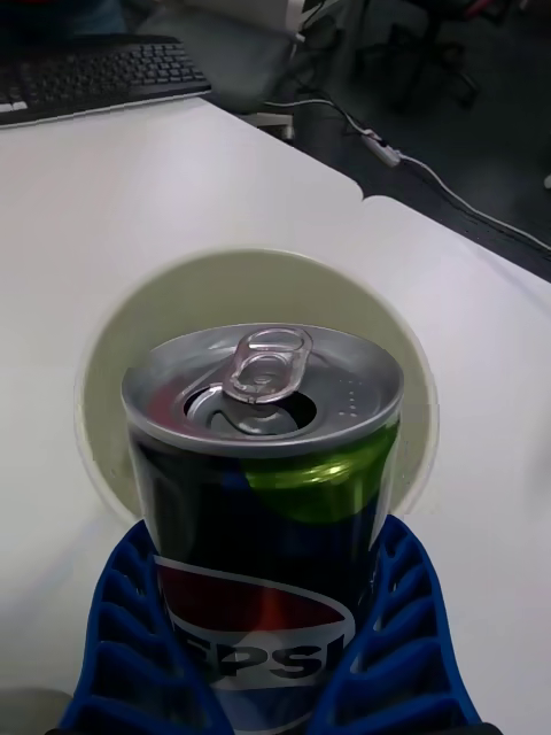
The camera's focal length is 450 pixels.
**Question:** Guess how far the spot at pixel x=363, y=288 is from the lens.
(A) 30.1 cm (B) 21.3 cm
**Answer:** A

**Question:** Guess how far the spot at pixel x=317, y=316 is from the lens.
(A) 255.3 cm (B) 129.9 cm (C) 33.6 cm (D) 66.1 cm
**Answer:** C

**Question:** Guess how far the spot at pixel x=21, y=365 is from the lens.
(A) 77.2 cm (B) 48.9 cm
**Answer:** B

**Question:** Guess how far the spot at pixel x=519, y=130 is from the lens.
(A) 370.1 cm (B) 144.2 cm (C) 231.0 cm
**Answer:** C

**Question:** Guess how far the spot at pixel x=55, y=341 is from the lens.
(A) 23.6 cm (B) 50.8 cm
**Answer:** B

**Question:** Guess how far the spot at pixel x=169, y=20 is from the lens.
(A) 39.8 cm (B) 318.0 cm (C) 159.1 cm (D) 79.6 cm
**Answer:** C

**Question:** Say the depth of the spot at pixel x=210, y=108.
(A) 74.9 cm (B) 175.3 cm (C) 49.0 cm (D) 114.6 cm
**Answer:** A

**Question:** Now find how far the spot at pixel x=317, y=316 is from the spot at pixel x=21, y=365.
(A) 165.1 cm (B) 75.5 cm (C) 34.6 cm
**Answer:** C

